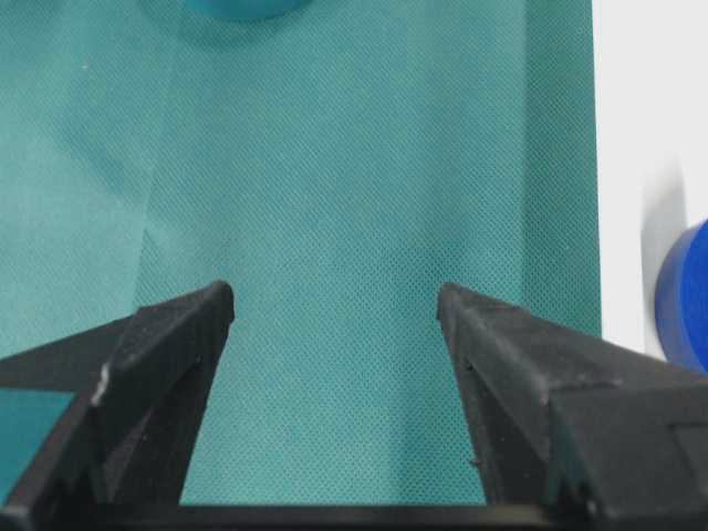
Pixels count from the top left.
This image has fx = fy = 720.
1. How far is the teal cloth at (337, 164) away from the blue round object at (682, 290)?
The Euclidean distance from the teal cloth at (337, 164) to the blue round object at (682, 290) measures 114 mm.
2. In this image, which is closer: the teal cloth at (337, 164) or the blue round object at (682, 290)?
Comparing the teal cloth at (337, 164) and the blue round object at (682, 290), the smaller distance from the camera belongs to the blue round object.
